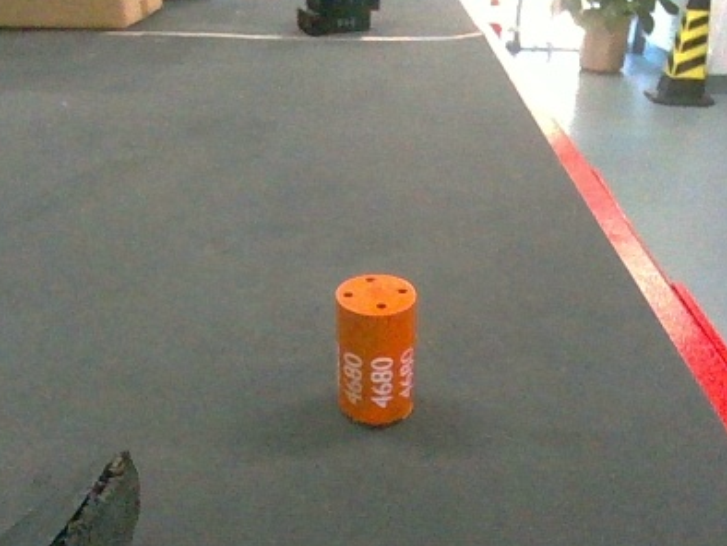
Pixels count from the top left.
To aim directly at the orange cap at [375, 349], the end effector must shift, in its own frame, down.
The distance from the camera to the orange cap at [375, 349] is 41 centimeters.
